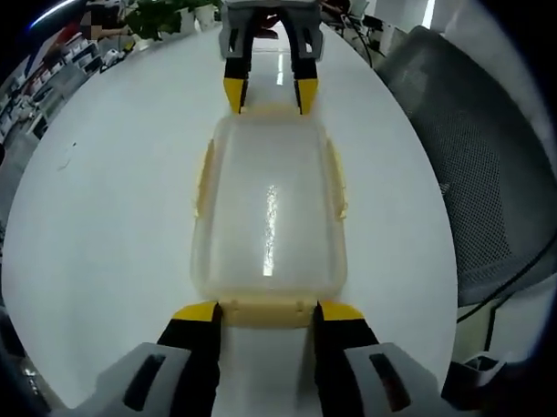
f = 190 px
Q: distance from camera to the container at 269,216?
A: about 13.8cm
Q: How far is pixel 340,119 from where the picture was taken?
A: about 19.8cm
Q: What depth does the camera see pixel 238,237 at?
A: about 13.4cm
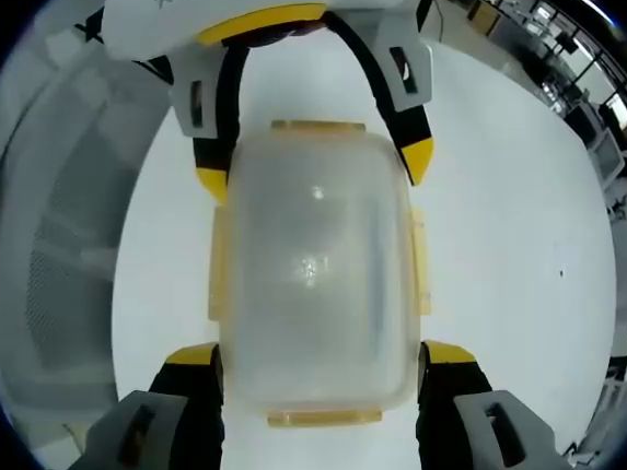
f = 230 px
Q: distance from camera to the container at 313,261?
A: about 12.9cm
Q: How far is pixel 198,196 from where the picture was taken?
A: about 19.7cm
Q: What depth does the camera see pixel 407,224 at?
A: about 13.7cm
